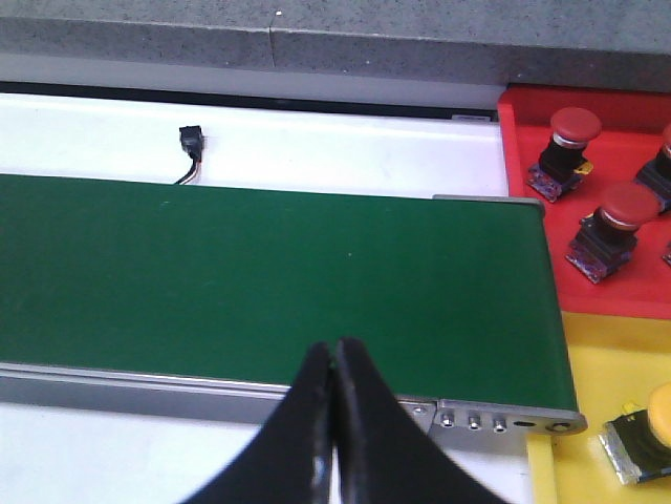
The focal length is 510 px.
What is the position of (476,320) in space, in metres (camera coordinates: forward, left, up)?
(0.315, -0.088, -0.049)

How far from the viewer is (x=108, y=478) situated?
1.083 feet

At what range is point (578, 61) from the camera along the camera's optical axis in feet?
1.464

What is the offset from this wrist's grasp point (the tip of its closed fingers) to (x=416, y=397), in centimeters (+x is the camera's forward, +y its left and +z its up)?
(17.1, -4.4, -5.5)

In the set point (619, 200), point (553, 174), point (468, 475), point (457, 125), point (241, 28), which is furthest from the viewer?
point (457, 125)

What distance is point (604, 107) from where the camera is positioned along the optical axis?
19.09 inches

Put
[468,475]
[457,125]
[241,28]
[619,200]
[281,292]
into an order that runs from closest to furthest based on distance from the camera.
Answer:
[468,475]
[281,292]
[619,200]
[241,28]
[457,125]

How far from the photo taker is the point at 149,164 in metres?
0.501

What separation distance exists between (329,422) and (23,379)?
300 mm

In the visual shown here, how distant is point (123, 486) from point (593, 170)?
45.4 cm

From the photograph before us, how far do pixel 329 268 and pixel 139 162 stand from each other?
0.263 m

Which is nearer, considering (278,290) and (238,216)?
(278,290)

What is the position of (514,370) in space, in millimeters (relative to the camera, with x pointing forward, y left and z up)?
(295, -103, -74)

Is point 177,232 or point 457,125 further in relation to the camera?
point 457,125

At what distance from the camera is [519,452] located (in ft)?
1.088

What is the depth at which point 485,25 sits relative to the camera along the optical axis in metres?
0.460

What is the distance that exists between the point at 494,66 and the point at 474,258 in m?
0.211

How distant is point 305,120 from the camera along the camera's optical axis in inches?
21.04

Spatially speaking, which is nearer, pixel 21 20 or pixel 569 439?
pixel 569 439

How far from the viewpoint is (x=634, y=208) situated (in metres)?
0.351

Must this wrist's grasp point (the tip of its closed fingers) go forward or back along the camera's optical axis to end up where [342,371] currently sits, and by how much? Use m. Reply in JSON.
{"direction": "back", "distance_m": 0.020}

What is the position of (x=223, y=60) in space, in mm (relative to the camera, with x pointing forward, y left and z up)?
(496, 104, 172)

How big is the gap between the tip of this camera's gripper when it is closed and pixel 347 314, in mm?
204

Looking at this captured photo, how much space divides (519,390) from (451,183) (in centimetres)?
23.2

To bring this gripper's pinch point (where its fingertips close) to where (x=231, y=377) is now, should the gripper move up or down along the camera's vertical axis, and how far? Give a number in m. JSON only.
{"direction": "down", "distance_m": 0.047}

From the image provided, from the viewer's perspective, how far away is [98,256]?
0.350 metres

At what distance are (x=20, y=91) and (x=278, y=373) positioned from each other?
0.482 metres
